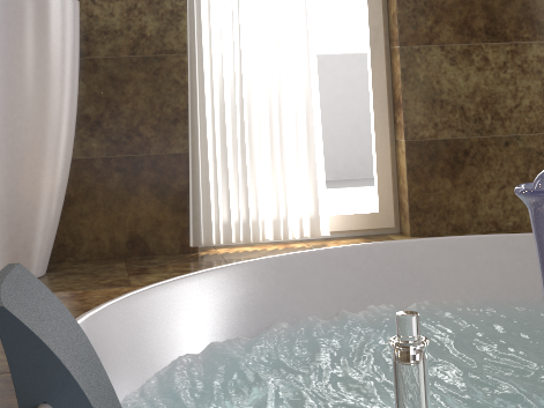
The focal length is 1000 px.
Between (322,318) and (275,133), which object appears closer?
(322,318)

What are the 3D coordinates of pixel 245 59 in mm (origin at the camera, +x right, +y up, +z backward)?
(-97, 521, -3663)

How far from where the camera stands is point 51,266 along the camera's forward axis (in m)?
3.59

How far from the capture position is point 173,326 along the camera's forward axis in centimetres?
203

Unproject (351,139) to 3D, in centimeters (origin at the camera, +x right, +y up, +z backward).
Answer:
(51, 41, -647)

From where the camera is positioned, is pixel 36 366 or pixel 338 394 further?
pixel 338 394

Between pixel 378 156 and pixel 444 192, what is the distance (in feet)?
0.92

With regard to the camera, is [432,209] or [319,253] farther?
[432,209]

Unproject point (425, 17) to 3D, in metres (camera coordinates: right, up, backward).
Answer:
(0.60, 0.70, -3.82)

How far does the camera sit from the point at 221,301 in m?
2.17

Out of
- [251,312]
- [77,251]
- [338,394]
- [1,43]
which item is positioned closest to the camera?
[338,394]

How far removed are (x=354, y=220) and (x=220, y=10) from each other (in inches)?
37.9

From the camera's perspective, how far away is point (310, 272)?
2.35 m

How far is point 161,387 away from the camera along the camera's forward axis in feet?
6.00

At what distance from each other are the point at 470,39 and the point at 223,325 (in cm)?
211

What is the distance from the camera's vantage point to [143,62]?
143 inches

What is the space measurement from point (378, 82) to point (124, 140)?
1014mm

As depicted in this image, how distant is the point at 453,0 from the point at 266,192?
1.03 m

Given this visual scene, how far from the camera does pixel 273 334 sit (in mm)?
2155

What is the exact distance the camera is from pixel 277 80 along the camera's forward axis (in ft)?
12.1

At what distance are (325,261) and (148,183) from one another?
1.44 metres

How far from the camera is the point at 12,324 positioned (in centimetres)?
132

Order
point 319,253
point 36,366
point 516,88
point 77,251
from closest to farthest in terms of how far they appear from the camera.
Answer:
point 36,366 → point 319,253 → point 77,251 → point 516,88
